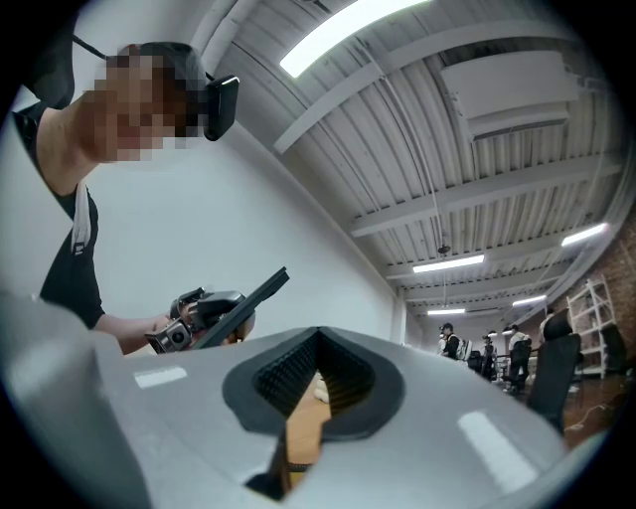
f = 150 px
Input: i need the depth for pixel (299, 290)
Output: 1.7 m
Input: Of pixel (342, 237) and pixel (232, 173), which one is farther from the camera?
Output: pixel (342, 237)
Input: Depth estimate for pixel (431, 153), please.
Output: 1.3 m
